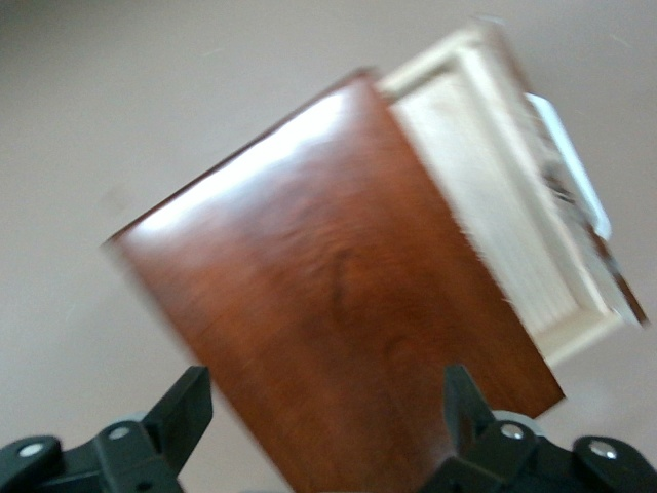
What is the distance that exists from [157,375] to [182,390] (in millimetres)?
476

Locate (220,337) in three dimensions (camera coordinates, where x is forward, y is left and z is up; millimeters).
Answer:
(336, 94, -73)

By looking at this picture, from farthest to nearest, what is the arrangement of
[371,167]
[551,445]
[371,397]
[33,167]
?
[33,167] > [371,397] > [371,167] > [551,445]

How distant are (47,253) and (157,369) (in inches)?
8.34

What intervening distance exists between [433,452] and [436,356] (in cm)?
9.2

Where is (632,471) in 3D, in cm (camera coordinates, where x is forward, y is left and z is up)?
(8.8, -6.7, -4.9)

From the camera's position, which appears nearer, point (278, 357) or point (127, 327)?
point (278, 357)

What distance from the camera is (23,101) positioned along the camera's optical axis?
498 mm

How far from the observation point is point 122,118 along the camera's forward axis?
50.7 centimetres

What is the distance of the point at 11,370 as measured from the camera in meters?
0.540

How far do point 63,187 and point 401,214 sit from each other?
0.451 m

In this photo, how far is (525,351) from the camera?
13.88 inches

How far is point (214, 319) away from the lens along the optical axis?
33.4 cm

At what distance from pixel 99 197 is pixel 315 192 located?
351 mm

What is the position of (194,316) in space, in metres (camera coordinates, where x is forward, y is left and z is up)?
(0.332, 0.115, -0.055)

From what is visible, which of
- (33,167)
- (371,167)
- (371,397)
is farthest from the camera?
(33,167)

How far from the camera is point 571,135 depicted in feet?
1.759

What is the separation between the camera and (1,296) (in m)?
0.527

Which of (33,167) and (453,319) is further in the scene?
(33,167)

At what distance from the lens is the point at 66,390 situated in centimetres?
54.7

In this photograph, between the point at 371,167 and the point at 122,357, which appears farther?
the point at 122,357

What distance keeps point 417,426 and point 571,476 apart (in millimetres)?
282

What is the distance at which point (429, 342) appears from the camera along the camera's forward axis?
346 millimetres
